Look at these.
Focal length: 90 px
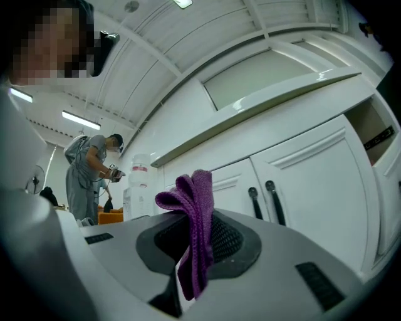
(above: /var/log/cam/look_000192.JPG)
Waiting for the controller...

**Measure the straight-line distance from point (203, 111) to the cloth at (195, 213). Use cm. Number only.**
117

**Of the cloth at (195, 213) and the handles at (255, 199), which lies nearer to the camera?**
cloth

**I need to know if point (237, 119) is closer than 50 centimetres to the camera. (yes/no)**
yes

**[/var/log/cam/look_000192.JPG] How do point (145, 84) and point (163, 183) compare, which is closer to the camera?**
point (163, 183)

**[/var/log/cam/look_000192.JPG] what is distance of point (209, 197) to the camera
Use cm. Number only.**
9

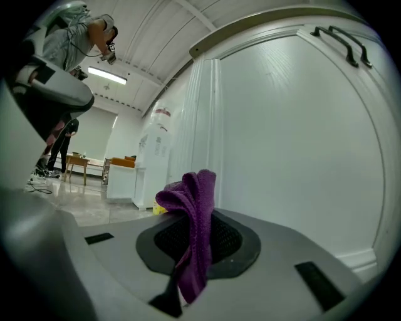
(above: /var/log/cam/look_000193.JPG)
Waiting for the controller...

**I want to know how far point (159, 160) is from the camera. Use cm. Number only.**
92

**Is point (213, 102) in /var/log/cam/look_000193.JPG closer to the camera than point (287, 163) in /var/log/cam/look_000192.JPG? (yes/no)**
no

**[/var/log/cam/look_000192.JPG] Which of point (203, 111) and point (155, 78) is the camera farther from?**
point (155, 78)

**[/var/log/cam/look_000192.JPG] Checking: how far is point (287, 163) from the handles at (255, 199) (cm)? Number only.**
10

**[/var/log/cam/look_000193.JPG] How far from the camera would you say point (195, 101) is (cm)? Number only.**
102

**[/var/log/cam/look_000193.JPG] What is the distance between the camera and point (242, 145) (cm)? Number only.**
52

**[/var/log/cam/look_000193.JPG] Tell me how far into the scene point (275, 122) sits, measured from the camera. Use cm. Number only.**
38

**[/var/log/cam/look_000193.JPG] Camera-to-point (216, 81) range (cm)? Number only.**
85

